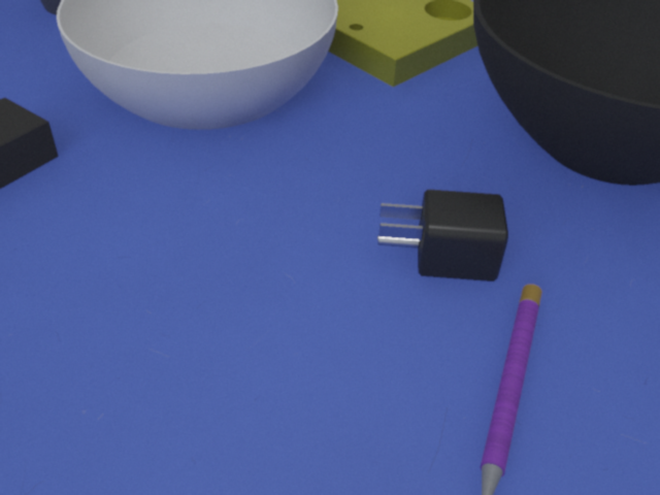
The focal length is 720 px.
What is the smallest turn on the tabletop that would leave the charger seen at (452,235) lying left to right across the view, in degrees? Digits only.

5

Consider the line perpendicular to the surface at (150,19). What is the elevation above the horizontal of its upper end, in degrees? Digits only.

35

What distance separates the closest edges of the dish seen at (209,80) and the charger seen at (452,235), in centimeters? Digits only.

9

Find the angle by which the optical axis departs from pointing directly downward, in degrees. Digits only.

47

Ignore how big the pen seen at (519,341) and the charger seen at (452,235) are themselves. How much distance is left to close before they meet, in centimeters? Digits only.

1

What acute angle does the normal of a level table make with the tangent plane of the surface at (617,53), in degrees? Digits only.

41

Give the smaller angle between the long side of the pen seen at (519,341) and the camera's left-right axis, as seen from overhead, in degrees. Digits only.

70

